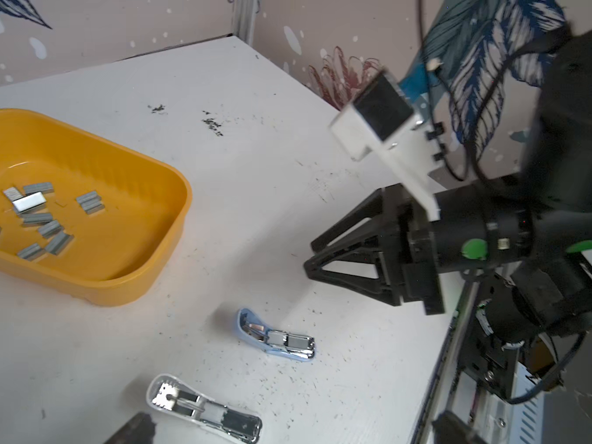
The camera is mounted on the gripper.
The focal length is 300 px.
Q1. Calculate the end-effector-frame translation, excluding approach, that aligns the gripper with the yellow tray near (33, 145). Answer in mm. No need to be exact.
A1. left by 309 / up by 39

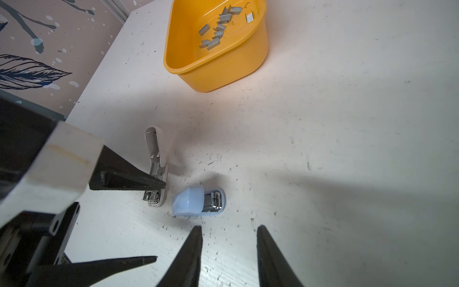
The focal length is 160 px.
Q2. Calculate the end-effector-frame translation, excluding approach, that aligns the gripper with the yellow tub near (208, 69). Answer in mm. No need to be exact.
A2. left by 26 / up by 70

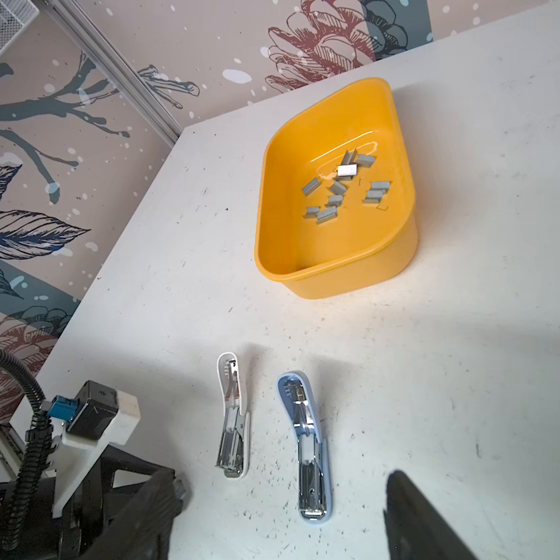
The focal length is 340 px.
Q3. Calculate the end-effector-frame translation, excluding approach, that aligns the gripper with the yellow tray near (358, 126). Answer in mm. No need to be exact.
A3. right by 108 / up by 74

